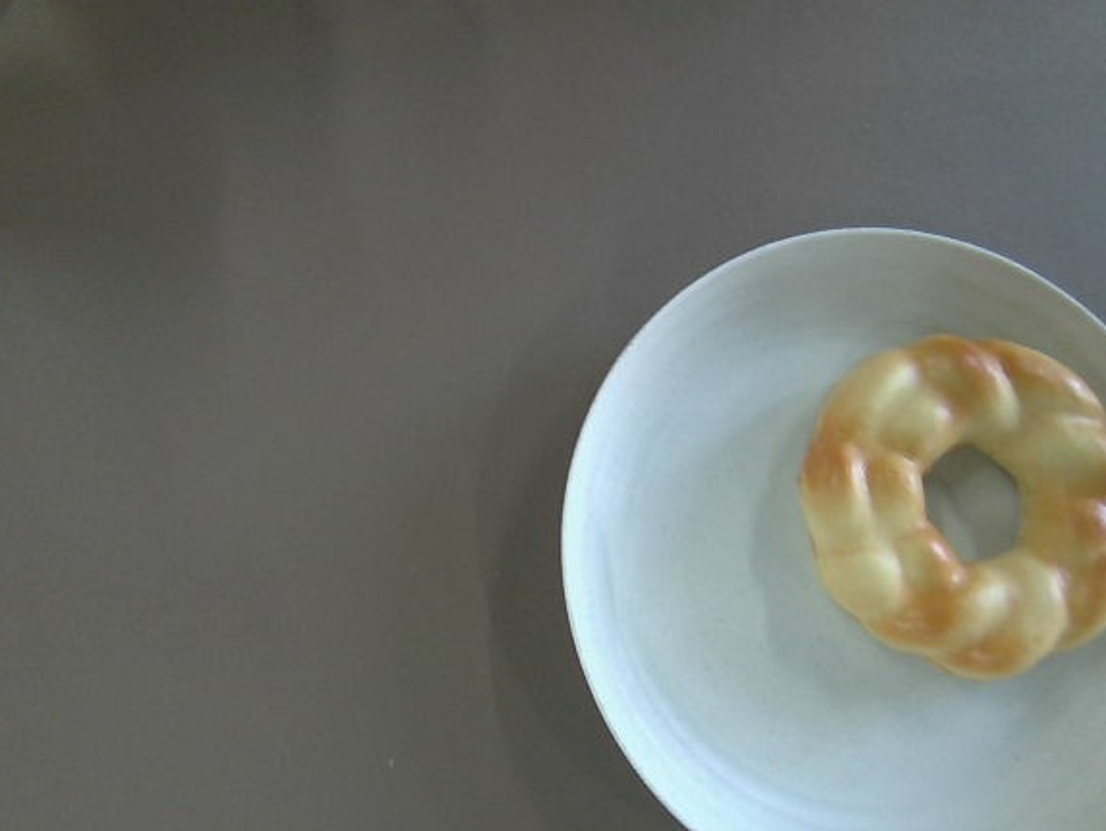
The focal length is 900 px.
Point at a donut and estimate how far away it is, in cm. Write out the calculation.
Pixel: (985, 617)
Opposite edges: (959, 338), (959, 673)
Apparent size = 673 - 338 = 335 px
True size ~ 10.0 cm
Distance = focal length * true size / apparent size = 900 * 10.0 / 335 = 26.9 cm
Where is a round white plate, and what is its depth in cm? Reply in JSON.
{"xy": [881, 785], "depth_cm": 26.6}
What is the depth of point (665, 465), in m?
0.279
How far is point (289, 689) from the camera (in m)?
0.270
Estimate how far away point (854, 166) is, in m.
0.307
